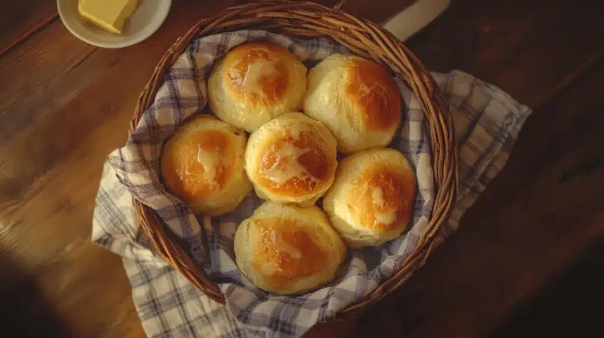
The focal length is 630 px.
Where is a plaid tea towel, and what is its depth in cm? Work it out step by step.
Position in the image: (216, 257)
Edges: (95, 241), (527, 115)
Span in pixels = √((527 − 95)² + (241 − 115)²) = 450 px
Physical span ≈ 38.0 cm
Depth = focal length × physical span ÷ span in pixels = 630 × 38.0 ÷ 450 = 53.2 cm
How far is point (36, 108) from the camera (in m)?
0.59
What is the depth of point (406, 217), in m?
0.52
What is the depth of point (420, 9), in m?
0.60
